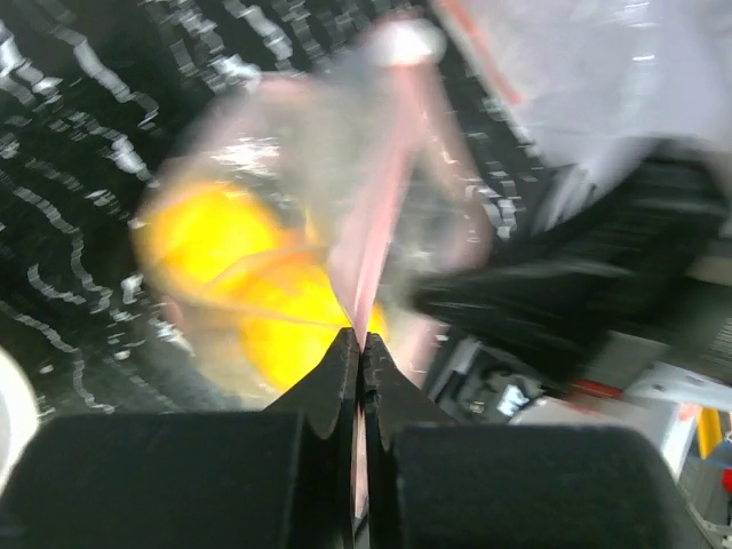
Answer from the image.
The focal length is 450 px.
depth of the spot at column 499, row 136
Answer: The spot at column 499, row 136 sits about 0.582 m away.
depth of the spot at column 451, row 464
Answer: The spot at column 451, row 464 sits about 0.031 m away.
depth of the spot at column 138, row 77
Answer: The spot at column 138, row 77 sits about 0.355 m away.
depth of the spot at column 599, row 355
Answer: The spot at column 599, row 355 sits about 0.172 m away.
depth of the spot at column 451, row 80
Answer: The spot at column 451, row 80 sits about 0.537 m away.
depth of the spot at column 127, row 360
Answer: The spot at column 127, row 360 sits about 0.349 m away.
